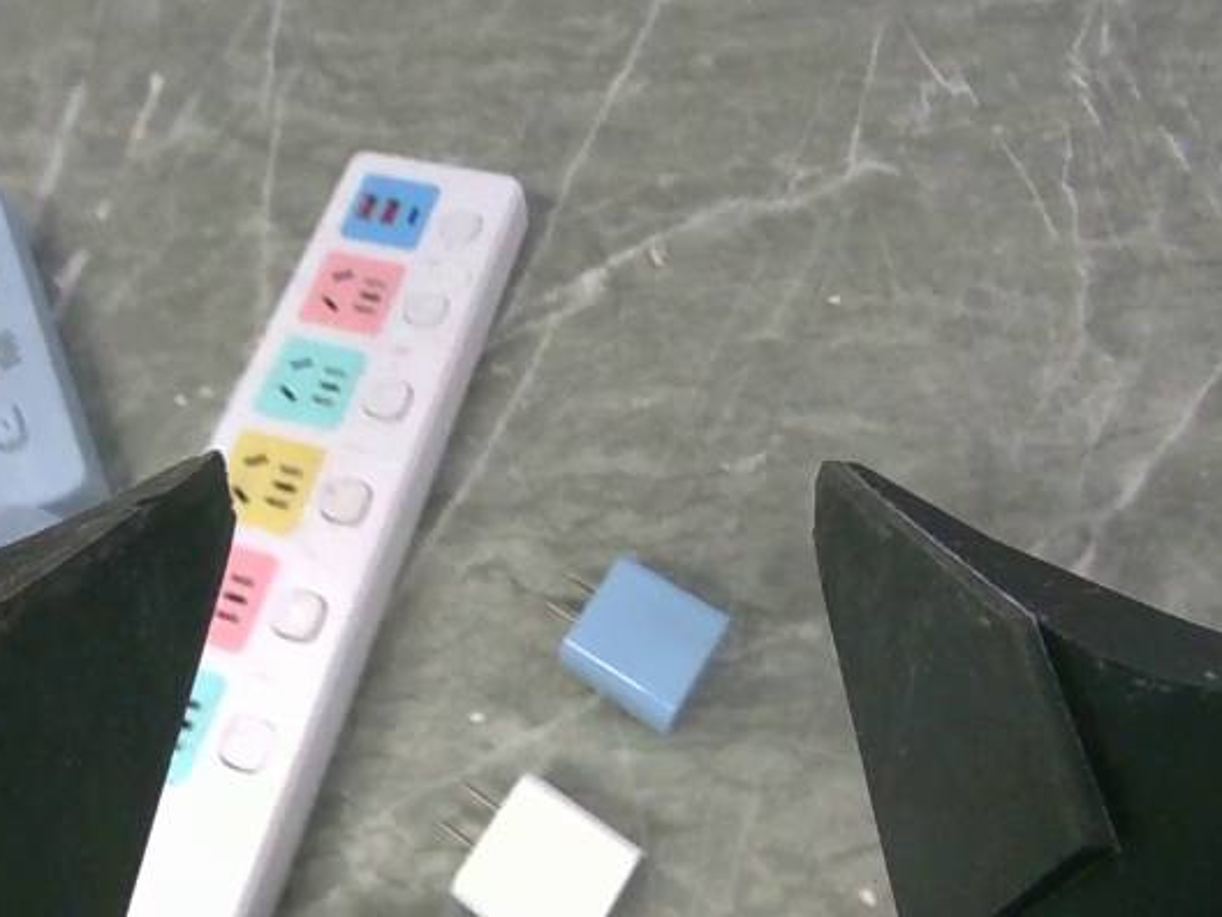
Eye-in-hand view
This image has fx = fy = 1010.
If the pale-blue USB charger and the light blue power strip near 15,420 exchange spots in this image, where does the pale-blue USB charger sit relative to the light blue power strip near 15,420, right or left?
Left.
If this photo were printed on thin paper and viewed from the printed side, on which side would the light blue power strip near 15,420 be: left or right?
Left.
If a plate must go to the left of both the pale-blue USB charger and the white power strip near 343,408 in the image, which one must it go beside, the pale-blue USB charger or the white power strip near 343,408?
The white power strip.
